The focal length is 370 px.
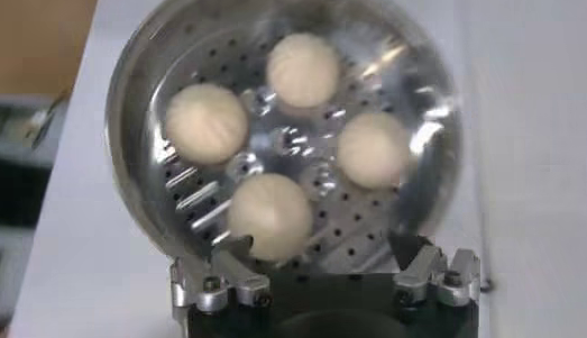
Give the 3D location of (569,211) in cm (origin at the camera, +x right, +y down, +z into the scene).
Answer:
(42.0, 6.5, 53.8)

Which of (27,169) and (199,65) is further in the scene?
(27,169)

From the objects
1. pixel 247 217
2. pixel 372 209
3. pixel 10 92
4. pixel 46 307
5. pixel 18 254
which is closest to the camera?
pixel 247 217

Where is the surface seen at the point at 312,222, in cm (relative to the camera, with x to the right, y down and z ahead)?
(1.9, 5.1, 35.4)

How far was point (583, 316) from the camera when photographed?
1.632ft

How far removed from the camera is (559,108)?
58.8cm

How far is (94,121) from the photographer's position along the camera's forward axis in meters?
0.519

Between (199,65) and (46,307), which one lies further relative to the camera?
(46,307)

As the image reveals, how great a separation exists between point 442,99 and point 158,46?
0.260 metres

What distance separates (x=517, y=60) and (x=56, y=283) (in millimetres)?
759

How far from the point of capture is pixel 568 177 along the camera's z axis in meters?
0.553

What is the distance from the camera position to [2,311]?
0.913 m

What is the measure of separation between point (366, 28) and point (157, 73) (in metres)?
0.212

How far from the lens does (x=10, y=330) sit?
43.9cm

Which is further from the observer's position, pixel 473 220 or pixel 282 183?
pixel 473 220

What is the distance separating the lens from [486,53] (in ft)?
1.989

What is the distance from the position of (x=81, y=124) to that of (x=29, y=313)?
0.241 meters

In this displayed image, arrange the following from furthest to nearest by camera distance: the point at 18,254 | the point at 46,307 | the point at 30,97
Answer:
the point at 30,97 → the point at 18,254 → the point at 46,307

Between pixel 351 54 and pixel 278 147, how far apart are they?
0.445 feet

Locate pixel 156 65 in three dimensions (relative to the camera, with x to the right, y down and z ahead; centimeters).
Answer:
(-12.9, -9.8, 35.4)

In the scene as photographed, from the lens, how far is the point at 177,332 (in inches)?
17.85

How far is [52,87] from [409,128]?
1325mm

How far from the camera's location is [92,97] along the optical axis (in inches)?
20.81
